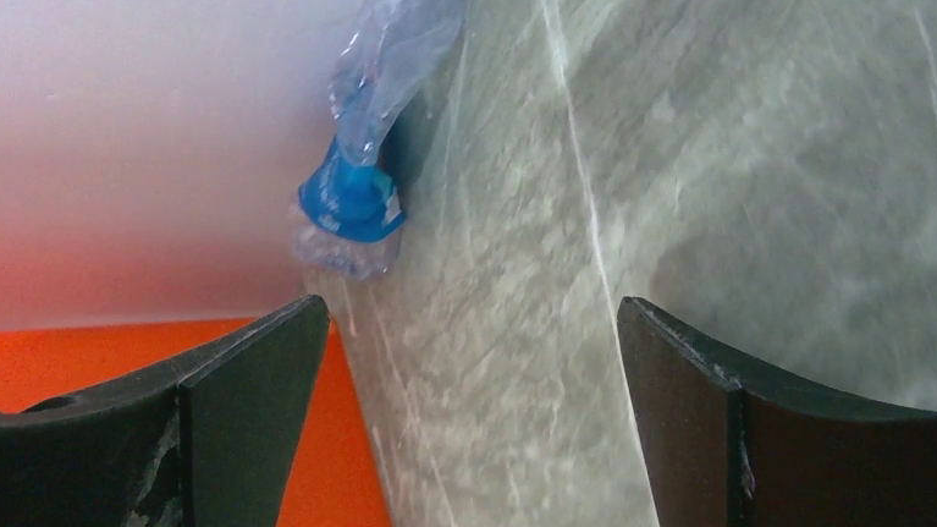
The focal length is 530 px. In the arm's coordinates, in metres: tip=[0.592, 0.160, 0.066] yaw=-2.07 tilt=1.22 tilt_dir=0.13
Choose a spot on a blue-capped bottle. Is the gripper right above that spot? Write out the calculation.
Blue-capped bottle: pixel (348, 215)
Where the gripper would land: (600, 297)
Gap right in the picture ≈ -0.128 m
Gap up in the picture ≈ 0.029 m
Picture right, in the arm's axes = (cos(yaw), sin(yaw)) = (cos(-2.07), sin(-2.07)) = (-0.479, -0.878)
Picture up, in the arm's axes = (-sin(yaw), cos(yaw)) = (0.878, -0.479)
Move = gap right · picture right + gap up · picture up = -0.128 · (-0.479, -0.878) + 0.029 · (0.878, -0.479) = (0.087, 0.098) m
Goal = tip + move = (0.592, 0.160) + (0.087, 0.098) = (0.679, 0.258) m
Distance to move = √(0.087² + 0.098²) = 0.131 m
Lined up (within 0.02 m)? 0.131 ≥ 0.02, so no
